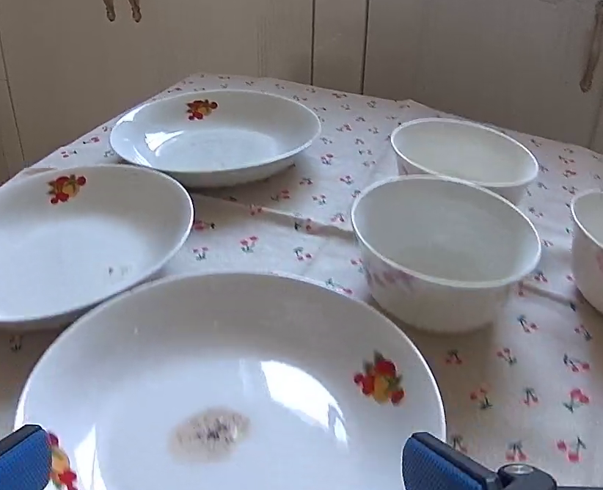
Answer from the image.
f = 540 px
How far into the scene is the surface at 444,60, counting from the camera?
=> The depth is 0.787 metres.
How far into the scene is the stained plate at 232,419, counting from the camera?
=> The depth is 0.239 metres.
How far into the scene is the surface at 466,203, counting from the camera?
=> The depth is 0.334 metres.
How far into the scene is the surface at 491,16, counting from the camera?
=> The depth is 0.720 metres.
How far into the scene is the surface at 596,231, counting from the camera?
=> The depth is 0.352 metres.
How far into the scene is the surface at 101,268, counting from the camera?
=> The depth is 0.337 metres.
